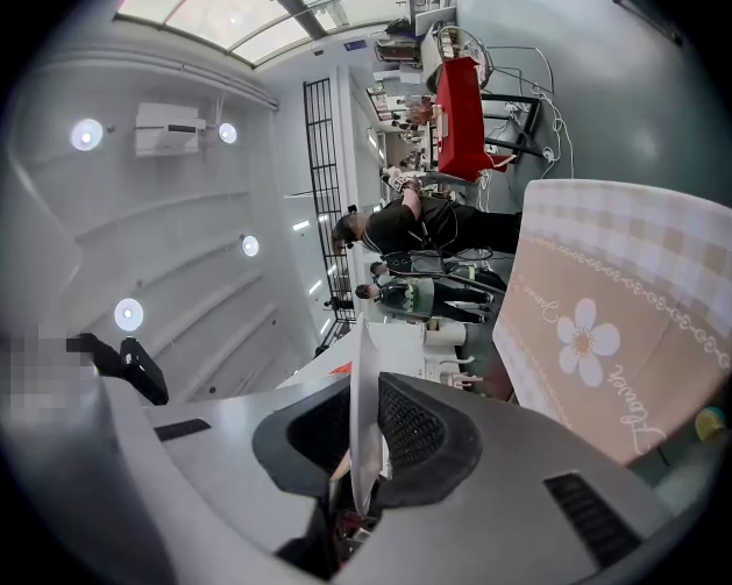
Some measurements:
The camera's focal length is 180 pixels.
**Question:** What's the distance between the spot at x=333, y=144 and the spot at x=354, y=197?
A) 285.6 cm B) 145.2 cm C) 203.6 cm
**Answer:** B)

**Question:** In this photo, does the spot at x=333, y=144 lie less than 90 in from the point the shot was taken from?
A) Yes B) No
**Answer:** B)

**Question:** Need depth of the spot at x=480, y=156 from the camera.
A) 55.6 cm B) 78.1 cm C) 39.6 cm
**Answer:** B)

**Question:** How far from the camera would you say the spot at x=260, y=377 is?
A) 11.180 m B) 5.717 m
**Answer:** B)

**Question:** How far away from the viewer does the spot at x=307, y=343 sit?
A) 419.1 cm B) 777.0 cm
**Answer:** B)

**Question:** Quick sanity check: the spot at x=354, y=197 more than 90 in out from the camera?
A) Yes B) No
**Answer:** A)

